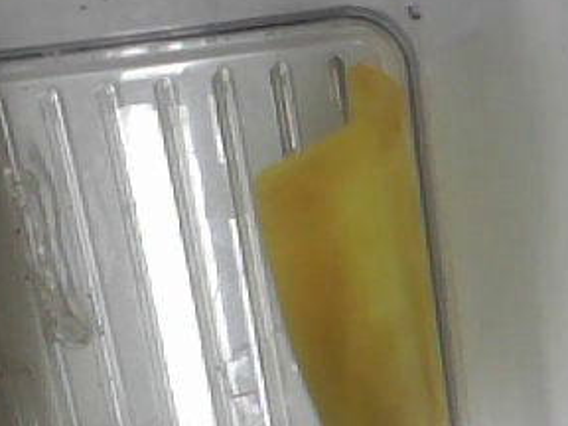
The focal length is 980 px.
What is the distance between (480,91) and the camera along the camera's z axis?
18.8cm

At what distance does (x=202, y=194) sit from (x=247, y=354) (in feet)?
0.115

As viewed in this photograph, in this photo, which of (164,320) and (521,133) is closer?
(521,133)

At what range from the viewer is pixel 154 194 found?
0.203 metres

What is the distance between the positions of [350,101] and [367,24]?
15 millimetres

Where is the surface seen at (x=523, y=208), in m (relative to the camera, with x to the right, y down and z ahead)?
(0.047, -0.001, 0.191)

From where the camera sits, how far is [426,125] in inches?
7.54

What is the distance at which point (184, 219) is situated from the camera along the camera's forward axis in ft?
0.668

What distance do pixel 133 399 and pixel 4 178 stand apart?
0.053 metres

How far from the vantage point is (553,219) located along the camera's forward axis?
19.1 cm

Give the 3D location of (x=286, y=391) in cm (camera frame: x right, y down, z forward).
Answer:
(0.1, 3.8, 20.8)

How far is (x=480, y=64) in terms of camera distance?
18.7 centimetres

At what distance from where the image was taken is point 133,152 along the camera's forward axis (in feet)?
0.663

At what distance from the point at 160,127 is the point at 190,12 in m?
0.023

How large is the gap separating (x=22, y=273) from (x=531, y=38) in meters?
0.113

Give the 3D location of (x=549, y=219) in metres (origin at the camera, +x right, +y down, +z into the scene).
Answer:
(0.052, 0.001, 0.191)

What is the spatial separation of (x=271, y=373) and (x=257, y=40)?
0.226 ft

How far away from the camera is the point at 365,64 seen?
19.1 centimetres

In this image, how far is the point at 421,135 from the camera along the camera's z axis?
192mm
